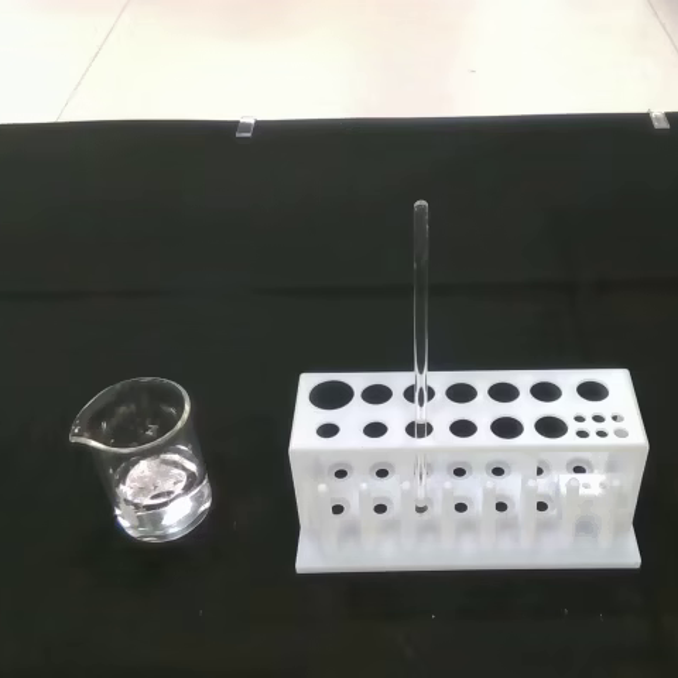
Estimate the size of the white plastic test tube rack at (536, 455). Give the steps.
True size ≈ 22.6 cm
Edge pixels: (293, 473), (643, 468)
Apparent size = √((643 - 293)² + (473 - 468)²) = 350 px
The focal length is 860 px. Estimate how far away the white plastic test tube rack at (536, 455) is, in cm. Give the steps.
Distance = focal length · true size / apparent size = 860 · 22.6 / 350 = 55.5 cm
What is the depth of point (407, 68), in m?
2.798
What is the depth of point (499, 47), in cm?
291.2
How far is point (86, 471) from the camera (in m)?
0.642
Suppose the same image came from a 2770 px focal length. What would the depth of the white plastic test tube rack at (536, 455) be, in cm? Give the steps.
Distance = focal length · true size / apparent size = 2770 · 22.6 / 350 = 178.9 cm
